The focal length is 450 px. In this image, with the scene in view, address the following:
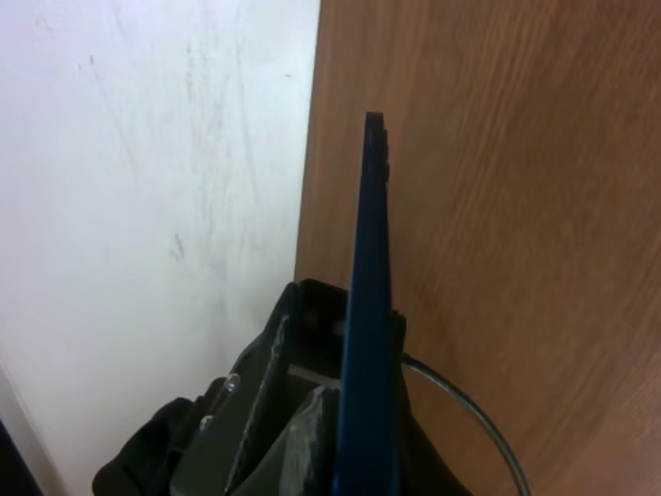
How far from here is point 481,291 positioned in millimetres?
419

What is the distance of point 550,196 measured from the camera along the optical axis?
1.106 ft

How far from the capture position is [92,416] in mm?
605

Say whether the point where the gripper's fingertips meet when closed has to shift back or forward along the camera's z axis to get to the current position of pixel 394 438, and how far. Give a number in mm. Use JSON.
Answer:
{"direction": "back", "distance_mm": 26}

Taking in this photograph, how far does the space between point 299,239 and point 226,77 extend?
0.263 meters

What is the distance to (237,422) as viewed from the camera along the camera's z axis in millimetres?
152

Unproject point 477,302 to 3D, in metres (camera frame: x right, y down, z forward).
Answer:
(0.143, 0.053, 0.428)

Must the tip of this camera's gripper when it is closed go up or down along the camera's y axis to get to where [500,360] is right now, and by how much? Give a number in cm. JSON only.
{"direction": "down", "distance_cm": 7.5}

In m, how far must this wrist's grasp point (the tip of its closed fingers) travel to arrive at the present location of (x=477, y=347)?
0.385

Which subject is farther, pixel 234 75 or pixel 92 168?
pixel 234 75

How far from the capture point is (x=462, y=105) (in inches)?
14.78

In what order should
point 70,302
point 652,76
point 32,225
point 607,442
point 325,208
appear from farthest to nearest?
point 325,208 > point 70,302 > point 32,225 > point 607,442 > point 652,76

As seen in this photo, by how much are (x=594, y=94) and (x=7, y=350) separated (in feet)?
1.915

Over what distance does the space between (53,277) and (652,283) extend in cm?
52.9

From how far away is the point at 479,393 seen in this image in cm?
46.2

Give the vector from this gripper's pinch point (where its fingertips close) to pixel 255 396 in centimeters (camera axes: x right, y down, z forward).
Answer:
(-3.0, 1.4, 5.5)

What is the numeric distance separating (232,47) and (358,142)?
159 millimetres

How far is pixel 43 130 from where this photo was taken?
385 millimetres

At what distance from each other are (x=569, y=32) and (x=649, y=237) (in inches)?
5.90

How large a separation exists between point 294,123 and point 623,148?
1.178 ft

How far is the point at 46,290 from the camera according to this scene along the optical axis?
467 mm

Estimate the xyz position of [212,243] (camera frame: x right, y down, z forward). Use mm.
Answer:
(-145, -6, 567)

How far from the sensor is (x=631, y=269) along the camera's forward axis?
0.304m

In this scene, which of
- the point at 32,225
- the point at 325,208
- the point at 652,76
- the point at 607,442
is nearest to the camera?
the point at 652,76

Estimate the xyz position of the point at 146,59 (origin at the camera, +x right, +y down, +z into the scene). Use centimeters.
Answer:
(-16.1, -16.6, 40.2)

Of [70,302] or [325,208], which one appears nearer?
[70,302]

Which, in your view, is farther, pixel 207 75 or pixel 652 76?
pixel 207 75
